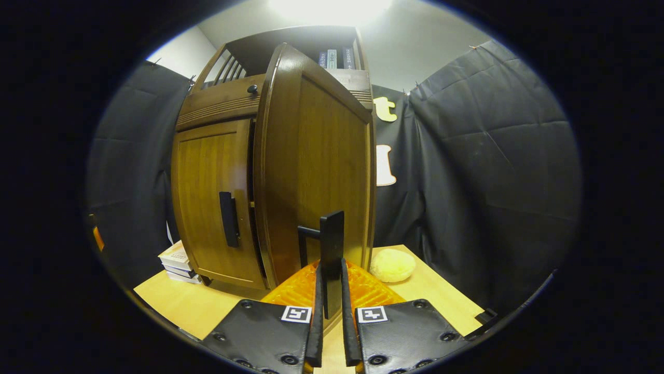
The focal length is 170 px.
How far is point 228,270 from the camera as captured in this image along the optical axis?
1.035ft

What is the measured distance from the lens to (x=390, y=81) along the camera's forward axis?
103.5 centimetres

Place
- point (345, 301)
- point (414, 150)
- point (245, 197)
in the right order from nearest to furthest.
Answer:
point (345, 301) → point (245, 197) → point (414, 150)

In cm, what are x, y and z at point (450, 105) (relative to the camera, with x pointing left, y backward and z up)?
(-69.0, -67.3, 57.0)

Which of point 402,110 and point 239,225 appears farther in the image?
point 402,110

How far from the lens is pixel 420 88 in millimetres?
891

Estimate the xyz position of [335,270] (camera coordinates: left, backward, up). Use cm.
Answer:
(-0.2, -13.4, -8.0)

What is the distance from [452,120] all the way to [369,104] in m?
0.738

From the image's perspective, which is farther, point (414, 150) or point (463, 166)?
point (414, 150)

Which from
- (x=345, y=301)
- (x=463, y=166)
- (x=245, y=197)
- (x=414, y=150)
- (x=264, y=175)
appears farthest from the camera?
(x=414, y=150)

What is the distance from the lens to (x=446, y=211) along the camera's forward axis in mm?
782

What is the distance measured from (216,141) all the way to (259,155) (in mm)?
274

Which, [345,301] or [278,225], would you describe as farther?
[278,225]

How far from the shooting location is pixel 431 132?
880mm

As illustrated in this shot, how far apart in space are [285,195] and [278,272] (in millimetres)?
83

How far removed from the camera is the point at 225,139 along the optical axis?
0.291 metres

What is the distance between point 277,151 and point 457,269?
40.44 inches

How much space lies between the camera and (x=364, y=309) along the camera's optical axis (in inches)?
2.51

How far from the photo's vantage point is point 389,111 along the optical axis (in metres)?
1.074

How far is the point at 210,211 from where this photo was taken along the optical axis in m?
0.298

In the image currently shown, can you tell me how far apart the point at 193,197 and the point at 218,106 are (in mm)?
254

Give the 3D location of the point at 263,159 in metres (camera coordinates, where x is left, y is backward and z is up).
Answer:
(0.056, -0.123, 0.029)

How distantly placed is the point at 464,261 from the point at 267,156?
99.8 centimetres
